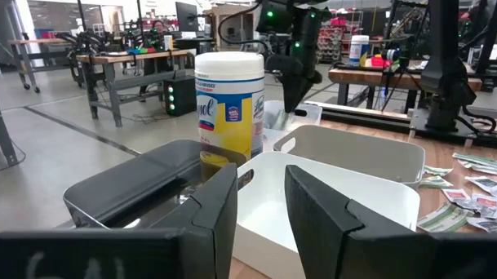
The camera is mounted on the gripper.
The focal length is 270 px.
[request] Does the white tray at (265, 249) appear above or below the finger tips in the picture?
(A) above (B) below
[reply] (B)
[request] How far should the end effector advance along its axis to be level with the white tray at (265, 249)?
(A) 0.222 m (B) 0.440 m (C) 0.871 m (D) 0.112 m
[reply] (D)
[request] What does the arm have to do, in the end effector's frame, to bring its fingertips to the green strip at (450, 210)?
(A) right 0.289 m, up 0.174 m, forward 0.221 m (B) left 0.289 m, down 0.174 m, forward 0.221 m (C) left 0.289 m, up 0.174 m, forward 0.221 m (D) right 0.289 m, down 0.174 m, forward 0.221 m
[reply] (D)
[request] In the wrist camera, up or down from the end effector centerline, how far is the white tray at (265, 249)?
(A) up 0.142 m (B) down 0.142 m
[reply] (B)
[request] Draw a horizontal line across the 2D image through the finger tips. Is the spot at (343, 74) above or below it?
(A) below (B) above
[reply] (B)
